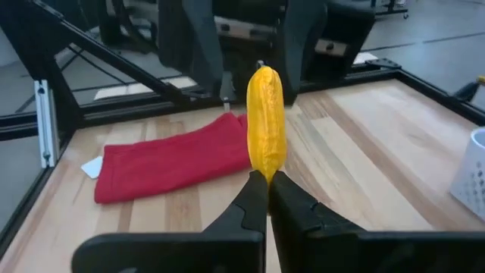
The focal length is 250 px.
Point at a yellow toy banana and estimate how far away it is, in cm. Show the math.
Location: (266, 125)
Edge pixels: (247, 127), (284, 126)
Size in pixels = sqrt((284 - 247)**2 + (127 - 126)**2) = 37 px
True size ~ 1.6 cm
Distance from the camera = focal length * true size / size in pixels = 250 * 1.6 / 37 = 10.8 cm
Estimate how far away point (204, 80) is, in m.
0.125
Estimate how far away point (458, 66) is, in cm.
268.1
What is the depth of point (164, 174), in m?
0.359
